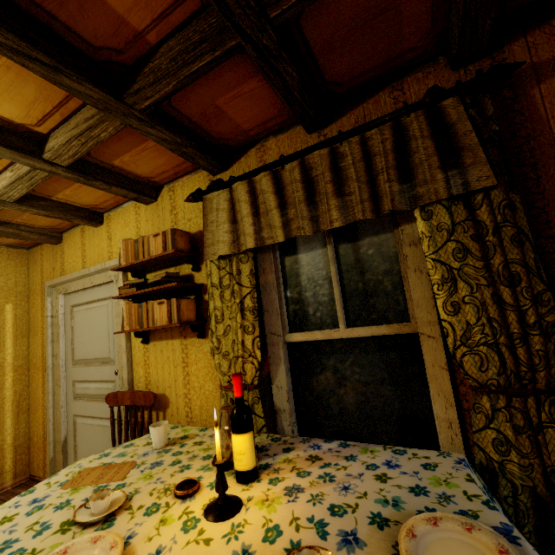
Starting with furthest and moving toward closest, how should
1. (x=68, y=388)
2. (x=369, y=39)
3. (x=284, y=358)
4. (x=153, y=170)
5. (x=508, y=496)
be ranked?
(x=68, y=388)
(x=153, y=170)
(x=284, y=358)
(x=369, y=39)
(x=508, y=496)

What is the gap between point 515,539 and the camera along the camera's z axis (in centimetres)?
81

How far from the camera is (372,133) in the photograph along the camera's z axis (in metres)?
1.50

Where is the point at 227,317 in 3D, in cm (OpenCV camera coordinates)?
(-35, 28, 196)

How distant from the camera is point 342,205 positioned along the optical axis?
1561 millimetres

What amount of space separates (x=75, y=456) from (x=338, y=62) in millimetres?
4384

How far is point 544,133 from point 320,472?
1.92 meters

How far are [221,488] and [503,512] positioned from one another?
1.18m

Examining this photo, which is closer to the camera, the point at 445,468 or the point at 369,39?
the point at 445,468

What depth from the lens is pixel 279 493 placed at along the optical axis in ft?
3.78

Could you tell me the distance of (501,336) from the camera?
1.24 m

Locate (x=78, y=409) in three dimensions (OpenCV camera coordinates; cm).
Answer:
(-222, 147, 309)

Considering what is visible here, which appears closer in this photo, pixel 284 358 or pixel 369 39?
pixel 369 39

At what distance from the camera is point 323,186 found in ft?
5.29

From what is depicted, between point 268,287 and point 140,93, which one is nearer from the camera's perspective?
point 140,93

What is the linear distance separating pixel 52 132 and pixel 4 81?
38 cm

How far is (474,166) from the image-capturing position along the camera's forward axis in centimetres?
127

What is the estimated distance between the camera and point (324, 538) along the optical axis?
90cm

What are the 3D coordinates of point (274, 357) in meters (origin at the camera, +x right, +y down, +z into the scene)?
(-0.02, 0.55, 1.91)

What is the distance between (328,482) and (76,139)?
230 cm

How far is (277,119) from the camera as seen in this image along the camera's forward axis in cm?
190

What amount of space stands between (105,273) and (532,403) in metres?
3.43

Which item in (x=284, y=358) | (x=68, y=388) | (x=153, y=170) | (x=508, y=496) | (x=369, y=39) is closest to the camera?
(x=508, y=496)
